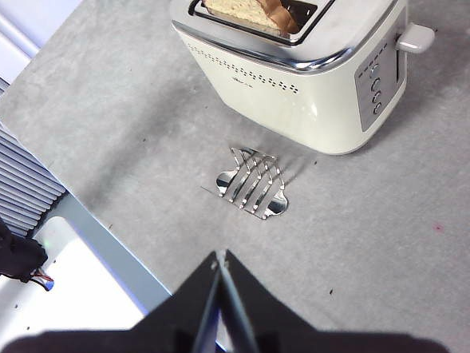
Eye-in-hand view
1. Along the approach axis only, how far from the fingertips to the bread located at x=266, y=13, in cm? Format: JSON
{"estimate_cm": 26.7}
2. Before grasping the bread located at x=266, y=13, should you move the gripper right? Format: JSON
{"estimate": true}
